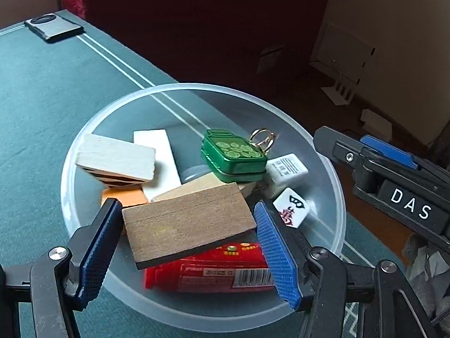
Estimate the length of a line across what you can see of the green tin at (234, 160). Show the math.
True size ≈ 5.8 cm
Edge pixels: (201, 145), (264, 173)
Size in pixels = √((264 − 201)² + (173 − 145)²) = 69 px
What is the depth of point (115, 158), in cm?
18.6
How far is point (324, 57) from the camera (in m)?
1.727
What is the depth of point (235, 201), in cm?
11.9
